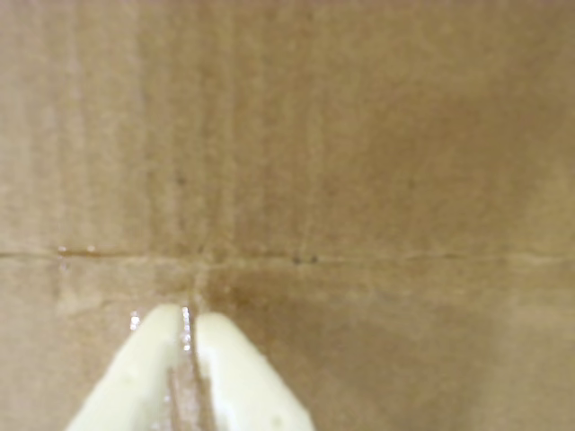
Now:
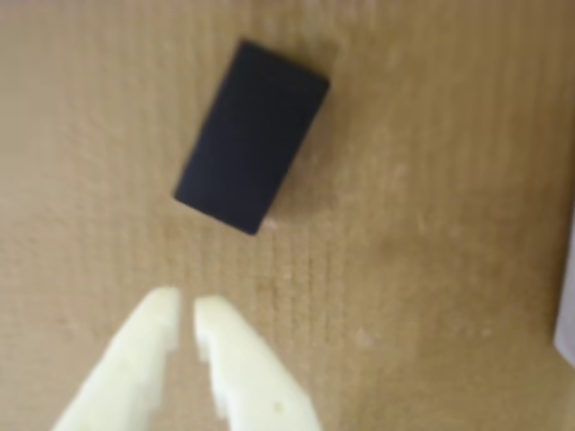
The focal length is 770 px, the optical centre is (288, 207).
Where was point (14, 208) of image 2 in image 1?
out of view
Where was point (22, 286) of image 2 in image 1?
out of view
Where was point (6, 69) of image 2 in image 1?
out of view
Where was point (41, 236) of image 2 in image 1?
out of view
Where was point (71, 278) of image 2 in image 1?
out of view
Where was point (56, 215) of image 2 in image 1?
out of view
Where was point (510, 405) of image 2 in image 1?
[497, 103]
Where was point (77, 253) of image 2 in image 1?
out of view
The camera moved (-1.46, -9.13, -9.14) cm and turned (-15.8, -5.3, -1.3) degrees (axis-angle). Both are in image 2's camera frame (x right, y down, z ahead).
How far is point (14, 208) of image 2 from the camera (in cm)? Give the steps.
In image 1: out of view, so can't triangulate
Depth ≈ 17.3 cm
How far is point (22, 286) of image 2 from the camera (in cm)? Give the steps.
In image 1: out of view, so can't triangulate
Depth ≈ 18.2 cm
